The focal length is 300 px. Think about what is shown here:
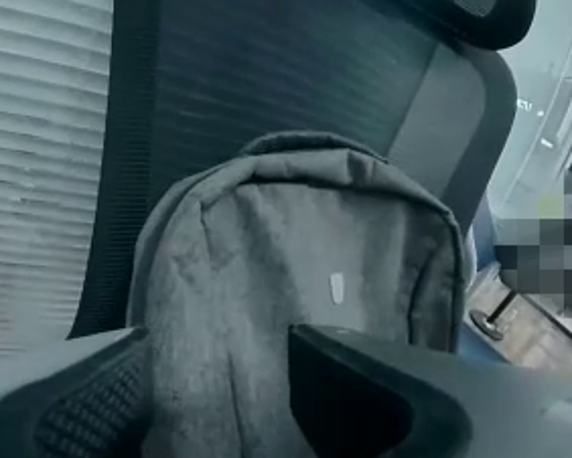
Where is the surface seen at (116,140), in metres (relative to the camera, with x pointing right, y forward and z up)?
(-0.134, 0.212, 0.070)

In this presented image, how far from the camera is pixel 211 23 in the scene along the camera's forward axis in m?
0.228

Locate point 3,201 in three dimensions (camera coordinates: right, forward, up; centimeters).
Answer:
(-32.4, 26.0, 2.2)

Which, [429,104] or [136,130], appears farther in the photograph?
[429,104]

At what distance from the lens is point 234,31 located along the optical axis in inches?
9.57

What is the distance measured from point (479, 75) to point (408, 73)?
0.378ft

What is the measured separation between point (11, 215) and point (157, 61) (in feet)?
0.860

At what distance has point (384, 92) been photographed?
1.208ft

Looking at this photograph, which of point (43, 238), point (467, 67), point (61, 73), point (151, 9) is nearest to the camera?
point (151, 9)

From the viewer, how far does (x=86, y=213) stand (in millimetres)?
330

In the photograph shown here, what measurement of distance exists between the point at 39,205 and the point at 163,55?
9.40 inches

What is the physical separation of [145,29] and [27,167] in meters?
0.213

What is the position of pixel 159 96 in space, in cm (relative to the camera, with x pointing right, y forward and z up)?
(-10.7, 23.3, 11.6)

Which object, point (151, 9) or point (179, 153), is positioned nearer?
point (151, 9)

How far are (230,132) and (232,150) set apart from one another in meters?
0.018

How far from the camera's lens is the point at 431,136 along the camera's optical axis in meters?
0.417

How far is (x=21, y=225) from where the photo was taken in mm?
286

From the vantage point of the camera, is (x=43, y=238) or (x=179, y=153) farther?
(x=43, y=238)

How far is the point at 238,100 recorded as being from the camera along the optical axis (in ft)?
0.909

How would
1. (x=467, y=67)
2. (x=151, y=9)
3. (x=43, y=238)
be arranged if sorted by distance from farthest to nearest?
(x=467, y=67) > (x=43, y=238) > (x=151, y=9)

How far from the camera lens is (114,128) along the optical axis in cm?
20.7

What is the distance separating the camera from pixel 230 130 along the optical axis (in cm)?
28.5

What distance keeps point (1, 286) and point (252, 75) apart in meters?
0.419
